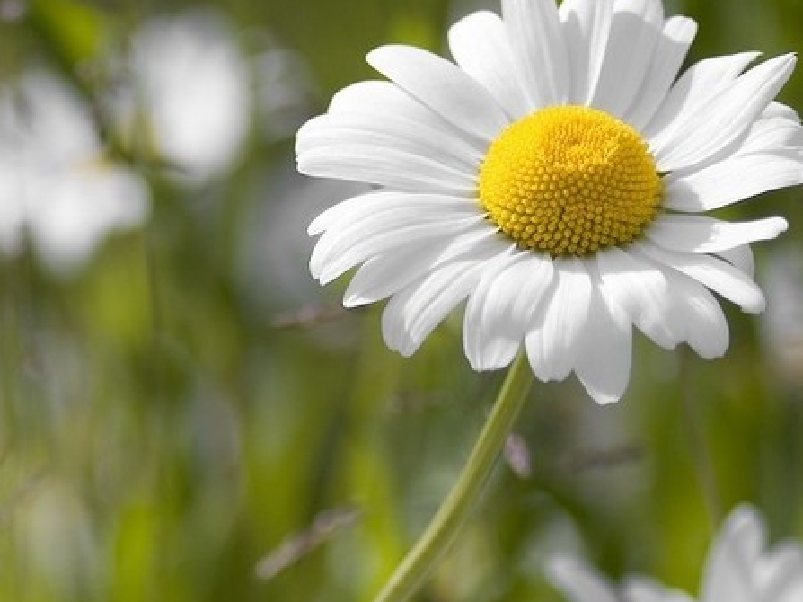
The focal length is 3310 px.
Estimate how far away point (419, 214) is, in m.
0.286
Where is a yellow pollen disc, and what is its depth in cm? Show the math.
Location: (570, 182)
Endpoints: (480, 178), (661, 189)
Size in the image = √((661 - 480)² + (189 - 178)²) = 181 px
True size ≈ 1.6 cm
Depth = focal length · true size / size in the image = 3310 · 1.6 / 181 = 29.3 cm
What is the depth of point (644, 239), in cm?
28.5
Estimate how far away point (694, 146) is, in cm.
28.9
